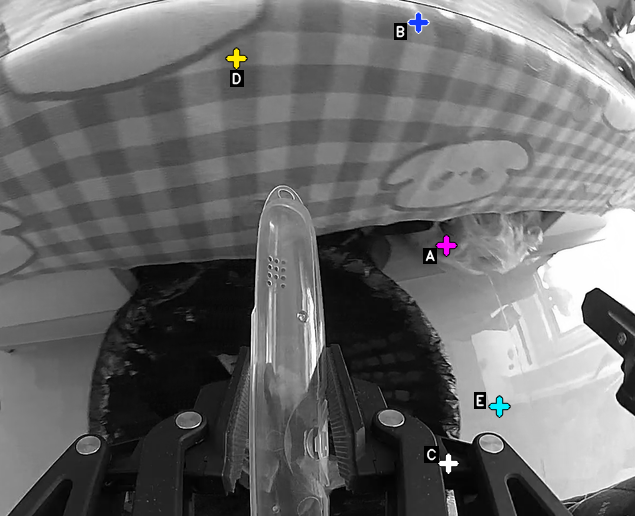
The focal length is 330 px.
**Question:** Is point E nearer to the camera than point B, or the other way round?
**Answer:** Point B.

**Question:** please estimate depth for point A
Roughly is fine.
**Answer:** 15 inches.

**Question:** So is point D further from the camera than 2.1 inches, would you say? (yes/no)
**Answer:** Yes.

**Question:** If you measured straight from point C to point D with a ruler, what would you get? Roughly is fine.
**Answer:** 6 inches.

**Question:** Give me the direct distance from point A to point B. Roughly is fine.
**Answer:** 12 inches.

